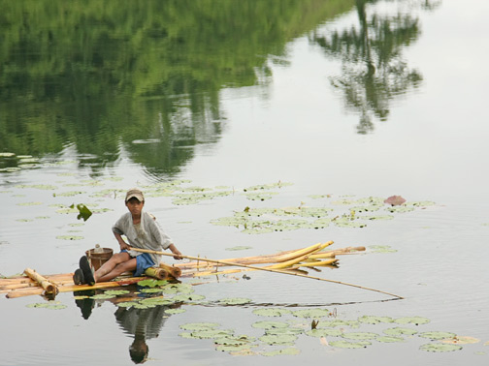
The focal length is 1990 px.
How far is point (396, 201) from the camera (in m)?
24.516
